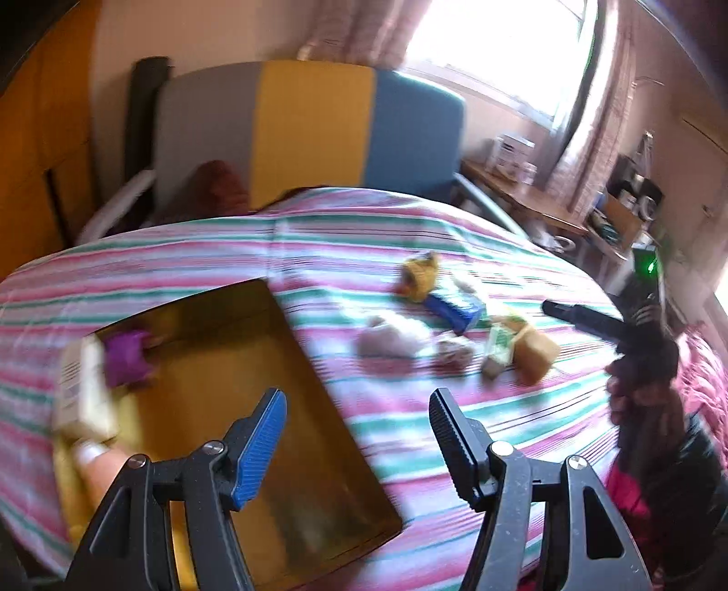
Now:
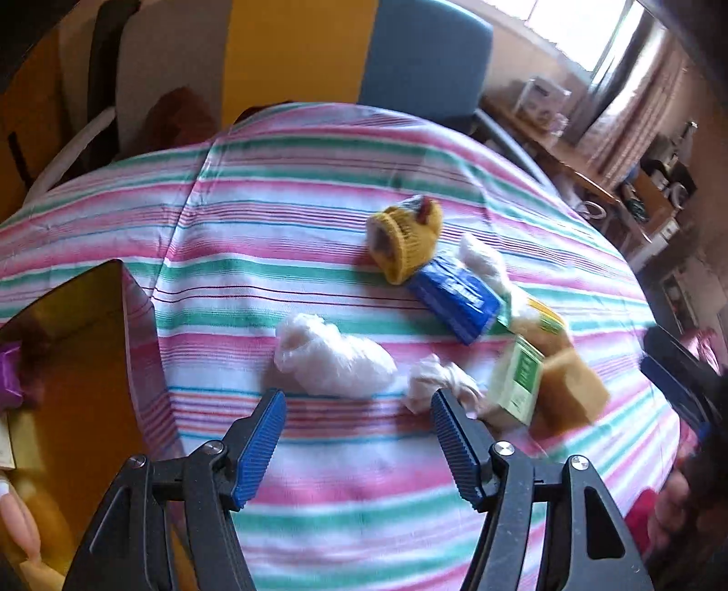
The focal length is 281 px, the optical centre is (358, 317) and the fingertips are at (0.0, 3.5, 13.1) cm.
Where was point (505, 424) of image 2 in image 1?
[494, 370]
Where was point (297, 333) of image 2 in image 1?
[375, 318]
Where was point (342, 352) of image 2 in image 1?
[401, 329]
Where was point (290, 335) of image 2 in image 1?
[372, 320]
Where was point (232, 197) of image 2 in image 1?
[305, 253]
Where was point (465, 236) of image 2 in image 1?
[453, 274]
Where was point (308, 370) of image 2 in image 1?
[383, 339]
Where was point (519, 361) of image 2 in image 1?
[497, 334]
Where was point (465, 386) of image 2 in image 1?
[465, 345]
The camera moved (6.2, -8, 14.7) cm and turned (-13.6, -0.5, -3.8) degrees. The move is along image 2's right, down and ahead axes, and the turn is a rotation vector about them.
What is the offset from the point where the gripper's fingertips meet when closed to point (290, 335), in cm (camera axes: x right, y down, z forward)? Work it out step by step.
Same point in image 1: (372, 320)
Lens distortion: small
Without the rotation = (372, 320) rotated by (13.6, 0.5, 3.8) degrees = (377, 253)
Parallax in x = 377 - 290 = 87 px
Pixels from centre = 377 - 358 = 19 px
Depth = (focal length * move right - pixels from centre * move ahead) / parallax = (281 * 6.2 - 19 * 14.7) / 87 = (1742.2 - 279.3) / 87 = 1462.9 / 87 = 16.8 cm
Right of the camera = (x - centre x) * depth / focal length = (290 - 358) * 16.8 / 281 = -4.1 cm
Down from the camera = (y - centre y) * depth / focal length = (335 - 317) * 16.8 / 281 = 1.1 cm
From the fingertips = (right, down, depth) - fingertips = (-4.1, 1.1, 16.8) - (0.0, 3.5, 13.1) = (-4.1, -2.4, 3.7) cm
Is that point where the fingertips would close? no
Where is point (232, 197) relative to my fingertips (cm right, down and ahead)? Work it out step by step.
Same point in image 1: (305, 253)
Lens distortion: too large to triangulate
Depth by eye ≈ 24.8 cm
Right of the camera ≈ -12.9 cm
Down from the camera ≈ -12.4 cm
From the fingertips = (right, down, depth) - fingertips = (-12.9, -12.4, 24.8) - (0.0, 3.5, 13.1) = (-12.9, -15.9, 11.7) cm
Is that point where the fingertips would close? no
